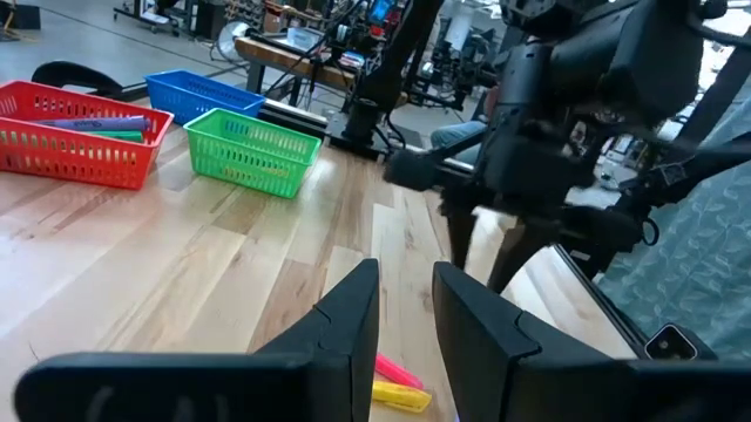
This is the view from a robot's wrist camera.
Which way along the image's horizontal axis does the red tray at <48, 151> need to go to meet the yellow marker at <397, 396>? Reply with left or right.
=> right
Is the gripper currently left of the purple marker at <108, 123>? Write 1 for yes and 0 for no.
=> 0
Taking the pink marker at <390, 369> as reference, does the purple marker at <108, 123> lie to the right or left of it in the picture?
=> left
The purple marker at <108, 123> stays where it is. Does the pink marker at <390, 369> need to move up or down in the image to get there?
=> up
